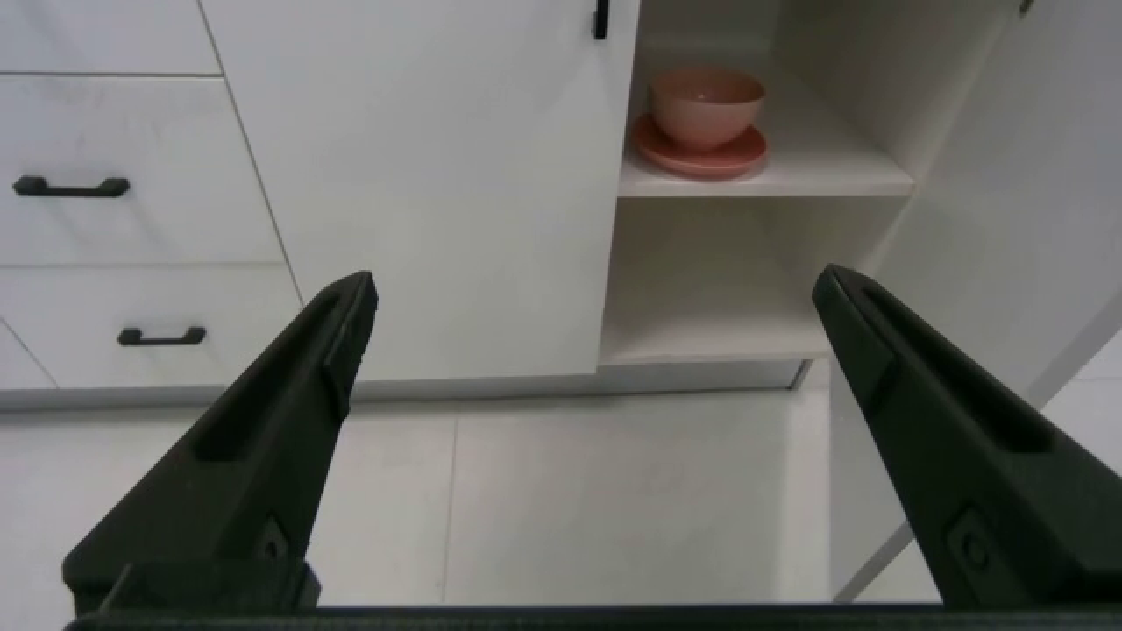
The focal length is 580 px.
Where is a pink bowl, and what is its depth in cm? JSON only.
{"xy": [710, 86], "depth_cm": 76.7}
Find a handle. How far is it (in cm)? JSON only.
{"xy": [28, 186], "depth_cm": 59.4}
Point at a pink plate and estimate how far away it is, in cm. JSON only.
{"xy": [723, 163], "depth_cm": 69.3}
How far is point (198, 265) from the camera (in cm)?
68.2
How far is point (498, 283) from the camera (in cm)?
72.8
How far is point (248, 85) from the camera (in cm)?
55.2
